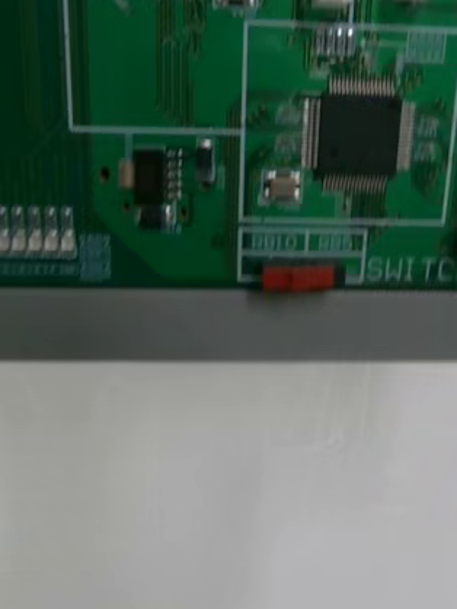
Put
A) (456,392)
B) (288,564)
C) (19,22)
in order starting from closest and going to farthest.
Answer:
(19,22) → (456,392) → (288,564)

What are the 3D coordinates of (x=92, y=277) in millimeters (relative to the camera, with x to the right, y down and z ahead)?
(-17, -4, 74)

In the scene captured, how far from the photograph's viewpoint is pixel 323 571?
0.260m

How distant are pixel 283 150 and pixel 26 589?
254mm

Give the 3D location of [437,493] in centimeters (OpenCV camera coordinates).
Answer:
(9.0, 8.1, 25.2)

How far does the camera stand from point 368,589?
263 millimetres

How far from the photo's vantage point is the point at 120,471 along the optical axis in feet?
0.808

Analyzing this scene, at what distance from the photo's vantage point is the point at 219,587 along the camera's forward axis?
26.0cm

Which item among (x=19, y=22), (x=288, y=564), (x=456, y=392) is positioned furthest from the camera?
(x=288, y=564)

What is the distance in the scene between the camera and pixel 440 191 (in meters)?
0.071

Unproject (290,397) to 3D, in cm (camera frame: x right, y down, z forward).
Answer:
(2.5, 3.7, 23.6)

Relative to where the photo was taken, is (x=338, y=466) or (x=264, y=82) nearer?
(x=264, y=82)

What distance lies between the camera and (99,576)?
257 mm

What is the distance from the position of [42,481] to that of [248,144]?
216 millimetres

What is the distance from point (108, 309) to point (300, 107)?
35 mm

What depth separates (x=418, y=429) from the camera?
9.57 inches

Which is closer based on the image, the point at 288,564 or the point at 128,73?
the point at 128,73

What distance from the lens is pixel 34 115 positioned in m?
0.066

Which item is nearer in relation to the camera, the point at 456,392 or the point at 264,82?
the point at 264,82

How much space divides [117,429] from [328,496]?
9.4 centimetres

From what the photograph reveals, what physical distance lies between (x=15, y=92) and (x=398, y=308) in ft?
0.180

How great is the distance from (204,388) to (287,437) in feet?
0.136

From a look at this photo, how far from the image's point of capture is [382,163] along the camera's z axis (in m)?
0.068
